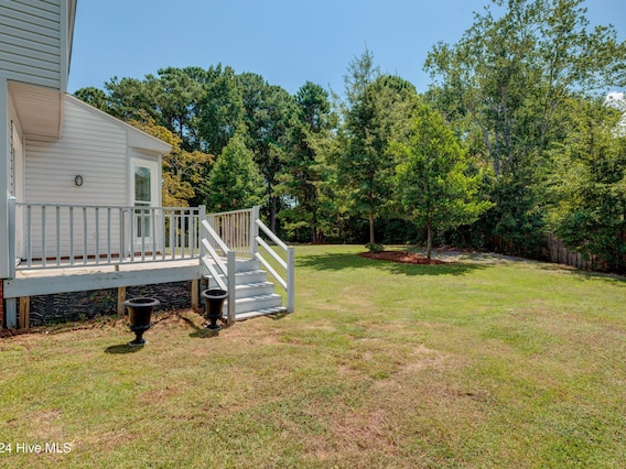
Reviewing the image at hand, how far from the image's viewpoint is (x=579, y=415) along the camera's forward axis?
2.64 metres

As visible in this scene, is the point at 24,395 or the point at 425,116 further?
the point at 425,116

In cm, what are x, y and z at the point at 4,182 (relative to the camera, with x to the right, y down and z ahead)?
(-394, -67, 447)

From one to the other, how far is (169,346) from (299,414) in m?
2.30

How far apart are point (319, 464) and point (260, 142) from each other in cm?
3251

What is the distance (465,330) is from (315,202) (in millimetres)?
19611

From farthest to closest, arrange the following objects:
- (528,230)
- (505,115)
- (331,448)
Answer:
(505,115)
(528,230)
(331,448)

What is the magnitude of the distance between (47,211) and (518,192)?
17.6 metres

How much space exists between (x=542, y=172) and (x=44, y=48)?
1790 cm

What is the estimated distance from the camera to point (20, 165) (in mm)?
6621

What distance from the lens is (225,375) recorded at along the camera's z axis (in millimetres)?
3423

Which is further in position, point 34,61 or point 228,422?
point 34,61

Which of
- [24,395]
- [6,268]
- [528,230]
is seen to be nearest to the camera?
[24,395]

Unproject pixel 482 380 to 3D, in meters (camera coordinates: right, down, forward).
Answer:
(1.66, 1.43, 3.24)

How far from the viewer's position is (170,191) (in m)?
17.3

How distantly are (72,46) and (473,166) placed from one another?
15.9 meters

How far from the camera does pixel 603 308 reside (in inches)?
233

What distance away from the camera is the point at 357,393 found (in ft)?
9.97

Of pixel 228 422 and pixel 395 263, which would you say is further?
pixel 395 263

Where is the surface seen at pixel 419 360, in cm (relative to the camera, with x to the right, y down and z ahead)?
(120, 142, 376)

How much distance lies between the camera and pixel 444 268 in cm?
1117

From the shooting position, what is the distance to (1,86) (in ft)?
14.5

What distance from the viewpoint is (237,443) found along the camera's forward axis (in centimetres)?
238
